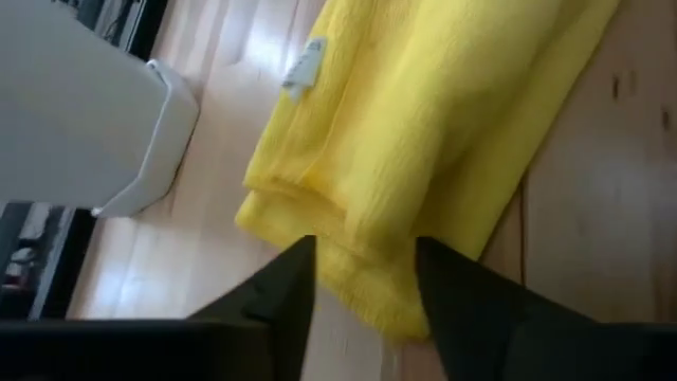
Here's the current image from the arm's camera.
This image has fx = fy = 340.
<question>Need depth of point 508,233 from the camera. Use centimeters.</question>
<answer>Approximately 10.6 centimeters.</answer>
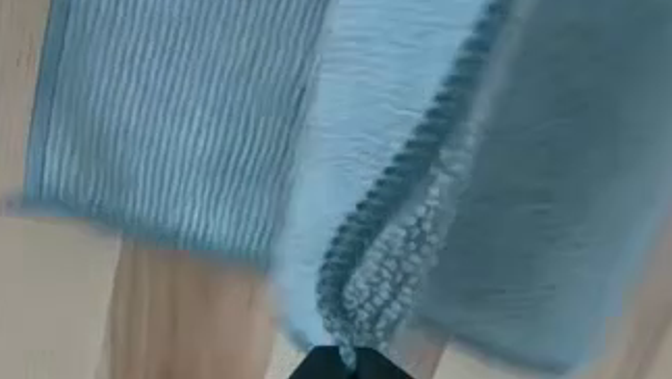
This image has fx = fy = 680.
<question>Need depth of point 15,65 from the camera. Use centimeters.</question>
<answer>Approximately 14.9 centimeters.</answer>
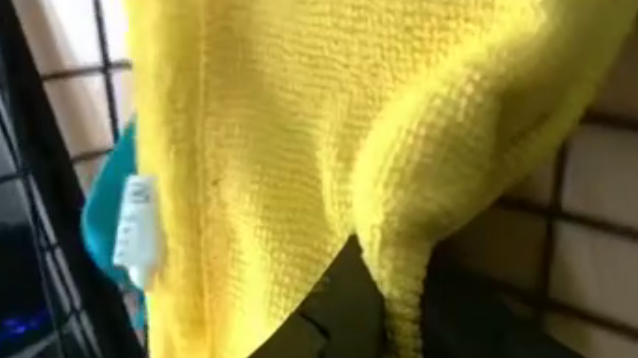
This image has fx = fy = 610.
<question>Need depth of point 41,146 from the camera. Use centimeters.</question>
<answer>Approximately 27.4 centimeters.</answer>
